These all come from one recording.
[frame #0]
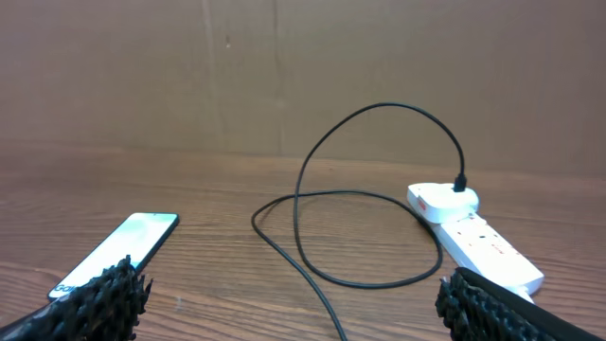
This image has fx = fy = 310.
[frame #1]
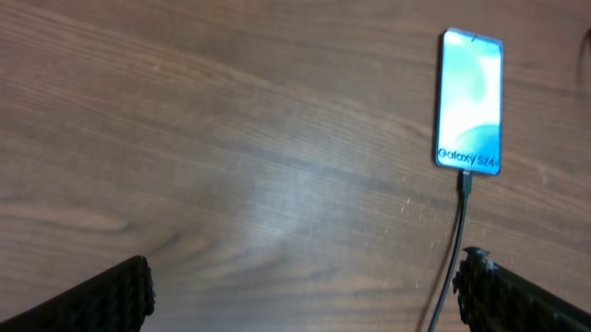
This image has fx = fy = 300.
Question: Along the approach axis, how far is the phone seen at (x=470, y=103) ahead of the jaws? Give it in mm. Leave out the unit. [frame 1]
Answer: 248

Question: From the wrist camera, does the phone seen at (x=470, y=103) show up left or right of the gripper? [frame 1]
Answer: right

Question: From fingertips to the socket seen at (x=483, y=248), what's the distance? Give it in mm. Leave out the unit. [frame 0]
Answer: 319

